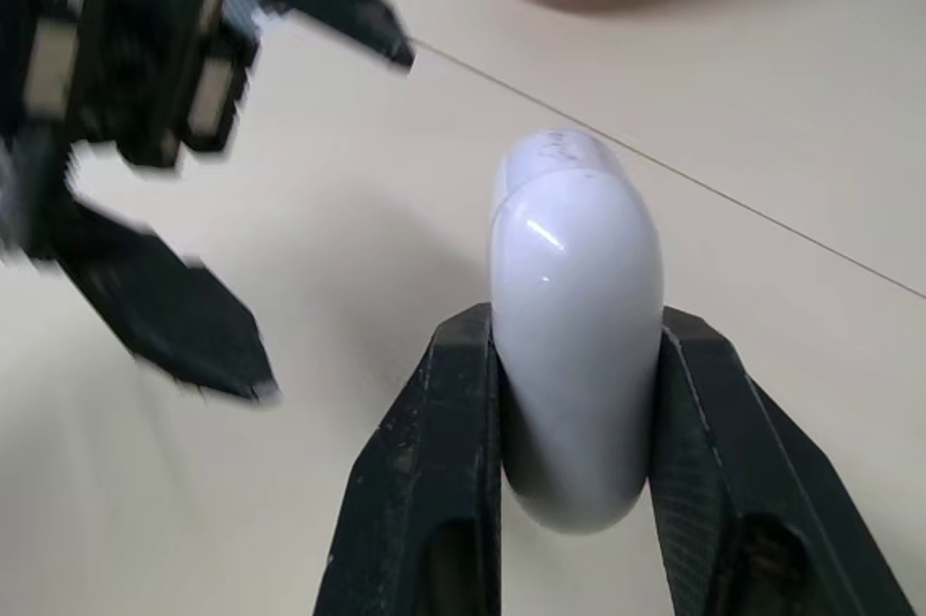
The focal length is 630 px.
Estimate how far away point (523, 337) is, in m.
0.07
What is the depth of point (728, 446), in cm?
6.3
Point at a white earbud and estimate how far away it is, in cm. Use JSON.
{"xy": [573, 240], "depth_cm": 7.1}
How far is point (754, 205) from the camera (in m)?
0.29
